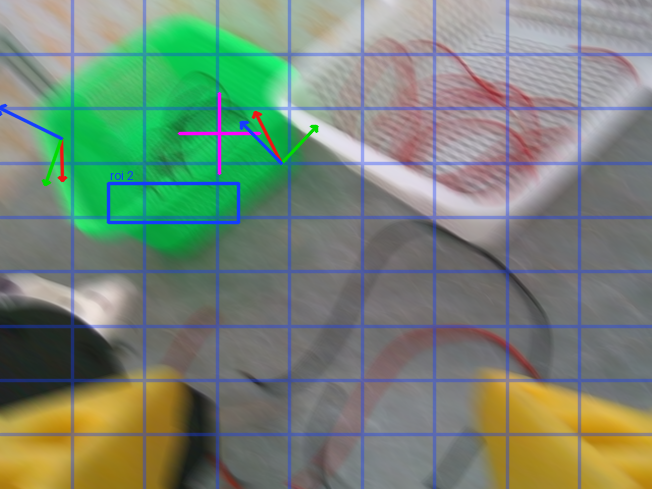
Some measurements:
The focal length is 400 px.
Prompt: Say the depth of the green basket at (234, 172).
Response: 40 cm.

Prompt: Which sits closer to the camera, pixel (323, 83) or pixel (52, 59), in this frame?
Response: Pixel (323, 83).

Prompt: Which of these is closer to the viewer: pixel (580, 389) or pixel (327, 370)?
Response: Pixel (580, 389).

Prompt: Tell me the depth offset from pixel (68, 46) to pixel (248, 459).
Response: -39 cm.

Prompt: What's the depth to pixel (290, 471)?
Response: 29 cm.

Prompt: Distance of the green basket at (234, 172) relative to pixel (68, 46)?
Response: 54 cm.

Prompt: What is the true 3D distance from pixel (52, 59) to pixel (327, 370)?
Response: 78 cm.

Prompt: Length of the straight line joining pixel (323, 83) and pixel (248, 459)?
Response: 34 cm.

